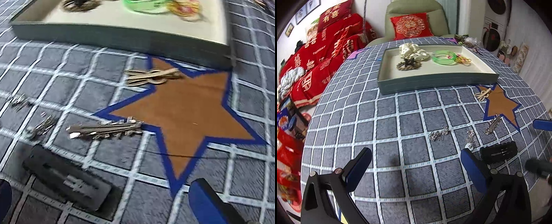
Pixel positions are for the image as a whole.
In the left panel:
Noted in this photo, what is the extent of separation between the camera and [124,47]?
0.794 ft

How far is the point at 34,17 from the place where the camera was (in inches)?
11.57

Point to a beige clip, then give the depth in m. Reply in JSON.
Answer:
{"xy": [152, 76], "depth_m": 0.216}

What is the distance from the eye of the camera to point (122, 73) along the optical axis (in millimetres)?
224

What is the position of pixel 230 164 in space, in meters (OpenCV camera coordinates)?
(0.082, 0.043, 0.166)

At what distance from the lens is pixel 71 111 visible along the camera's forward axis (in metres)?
0.197

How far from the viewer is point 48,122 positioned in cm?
19.0

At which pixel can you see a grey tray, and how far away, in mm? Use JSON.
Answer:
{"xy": [119, 38], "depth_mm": 231}

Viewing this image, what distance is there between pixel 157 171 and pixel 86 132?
0.070 metres

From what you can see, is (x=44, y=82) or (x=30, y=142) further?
(x=44, y=82)

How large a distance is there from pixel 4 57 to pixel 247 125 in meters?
0.322

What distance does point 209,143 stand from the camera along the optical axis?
0.178 metres

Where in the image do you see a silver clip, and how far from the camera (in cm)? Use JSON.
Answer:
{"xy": [105, 128], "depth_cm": 18.1}

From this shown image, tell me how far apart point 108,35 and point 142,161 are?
0.147m

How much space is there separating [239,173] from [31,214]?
17.8cm

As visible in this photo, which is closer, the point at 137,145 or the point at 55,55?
the point at 137,145

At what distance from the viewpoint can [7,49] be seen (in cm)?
26.2

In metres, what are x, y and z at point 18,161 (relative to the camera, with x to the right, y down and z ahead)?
(-0.108, 0.045, 0.167)

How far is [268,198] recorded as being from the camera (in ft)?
0.481

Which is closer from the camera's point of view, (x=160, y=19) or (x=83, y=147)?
(x=83, y=147)

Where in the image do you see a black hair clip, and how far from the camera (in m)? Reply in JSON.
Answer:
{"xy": [68, 181], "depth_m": 0.154}
